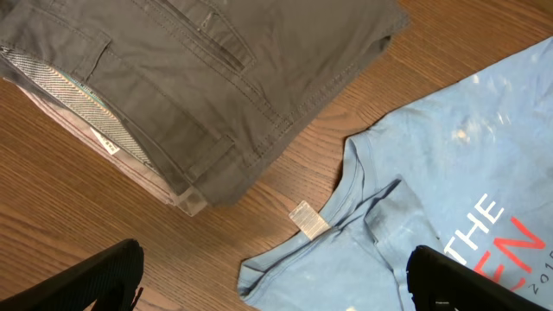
Distance of the blue cloth at pixel column 446, row 185 from the gripper fingertips? Tell me briefly.
roughly 0.31 m
is the fabric at pixel column 213, row 73 on the gripper's right side
nope
How far does the TCP still need to travel forward to reach the level of the fabric at pixel column 213, row 73? Tell me briefly.
0.19 m along the approach axis.
Given the wrist camera frame, should the end effector be moved up or down to point directly at the fabric at pixel column 213, row 73? Tell me briefly.
In the picture, up.
